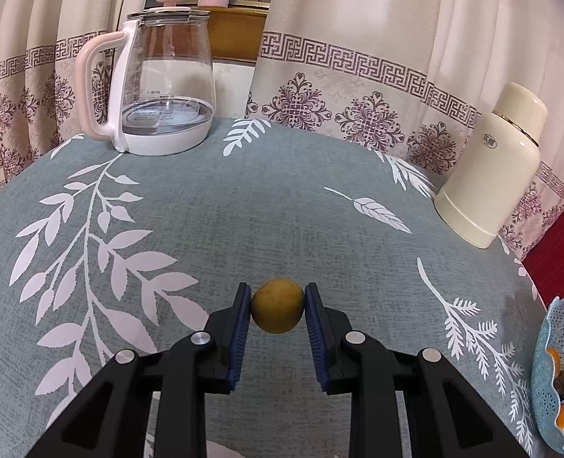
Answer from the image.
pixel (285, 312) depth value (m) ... 0.115
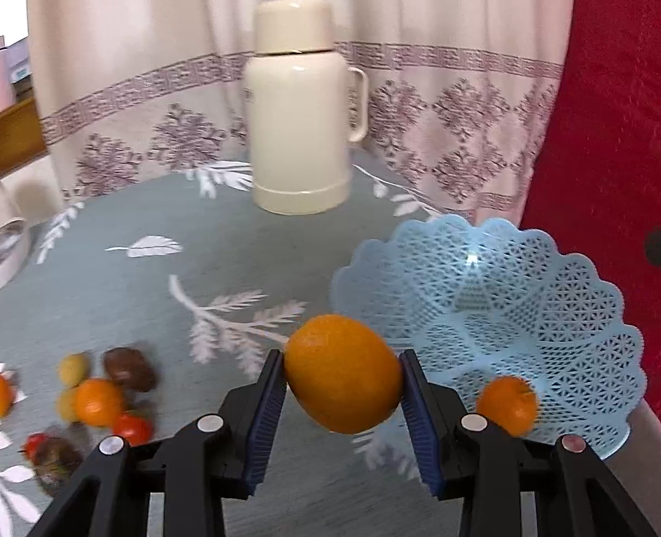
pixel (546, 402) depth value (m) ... 0.185
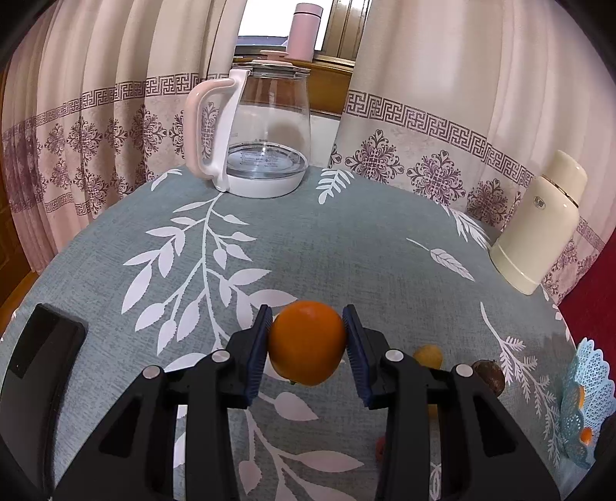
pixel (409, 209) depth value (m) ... 0.373
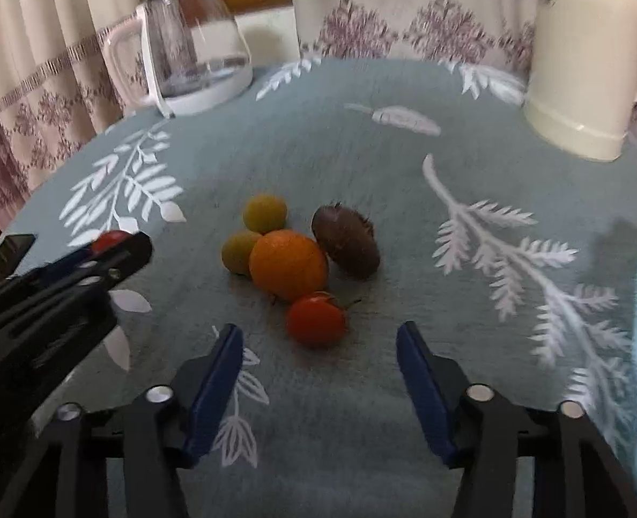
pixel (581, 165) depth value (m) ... 0.219
